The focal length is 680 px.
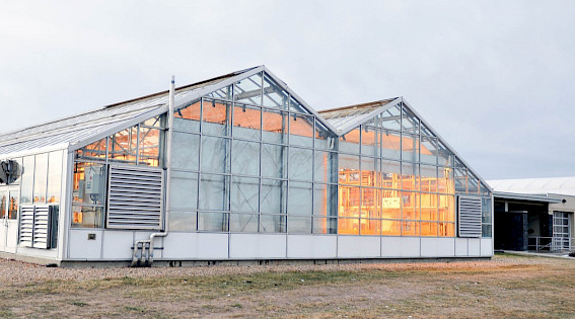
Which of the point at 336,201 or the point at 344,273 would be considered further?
the point at 336,201

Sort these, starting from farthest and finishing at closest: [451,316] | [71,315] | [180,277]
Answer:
[180,277]
[451,316]
[71,315]

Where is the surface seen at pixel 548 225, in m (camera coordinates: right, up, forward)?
(17.77, -4.50, 48.37)

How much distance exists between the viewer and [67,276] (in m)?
17.6

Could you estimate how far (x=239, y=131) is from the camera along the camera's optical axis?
24662 mm

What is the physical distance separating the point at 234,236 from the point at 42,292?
376 inches

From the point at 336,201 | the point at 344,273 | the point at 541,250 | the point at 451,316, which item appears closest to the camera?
the point at 451,316

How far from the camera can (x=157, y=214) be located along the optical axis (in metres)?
21.8

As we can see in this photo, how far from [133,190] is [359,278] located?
7.58 meters

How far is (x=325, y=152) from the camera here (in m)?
27.6

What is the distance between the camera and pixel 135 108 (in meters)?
26.0

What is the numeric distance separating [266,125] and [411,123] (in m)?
8.67

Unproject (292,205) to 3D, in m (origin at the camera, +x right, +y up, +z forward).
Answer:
(0.18, -1.73, 25.99)

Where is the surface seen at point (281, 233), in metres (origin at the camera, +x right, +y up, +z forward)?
(-0.24, -2.75, 25.45)

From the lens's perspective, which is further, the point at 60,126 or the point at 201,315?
the point at 60,126

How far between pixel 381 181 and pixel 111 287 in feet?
51.4

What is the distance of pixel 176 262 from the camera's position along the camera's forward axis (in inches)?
877

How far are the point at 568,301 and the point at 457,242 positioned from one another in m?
13.1

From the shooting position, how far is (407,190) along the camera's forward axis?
30.7 meters

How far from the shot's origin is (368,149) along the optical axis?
96.0 ft

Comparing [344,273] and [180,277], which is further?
[344,273]

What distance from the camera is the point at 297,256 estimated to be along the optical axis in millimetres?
25911

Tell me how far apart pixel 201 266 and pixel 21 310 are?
987 cm
